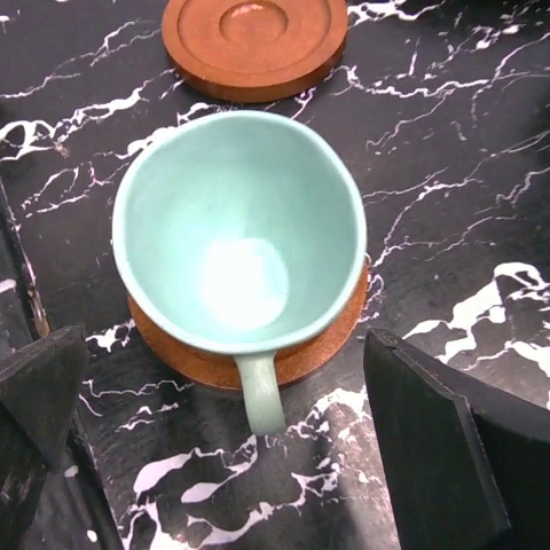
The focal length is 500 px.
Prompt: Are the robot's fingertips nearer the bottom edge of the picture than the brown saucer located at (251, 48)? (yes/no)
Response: Yes.

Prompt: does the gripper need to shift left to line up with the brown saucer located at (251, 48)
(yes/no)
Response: no

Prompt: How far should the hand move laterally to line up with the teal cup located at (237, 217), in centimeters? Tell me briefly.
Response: My estimate is 0.5 cm to the right.

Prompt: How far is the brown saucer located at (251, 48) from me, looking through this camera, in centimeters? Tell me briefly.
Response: 28.4 cm, roughly.

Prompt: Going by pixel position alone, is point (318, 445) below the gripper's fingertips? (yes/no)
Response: Yes.

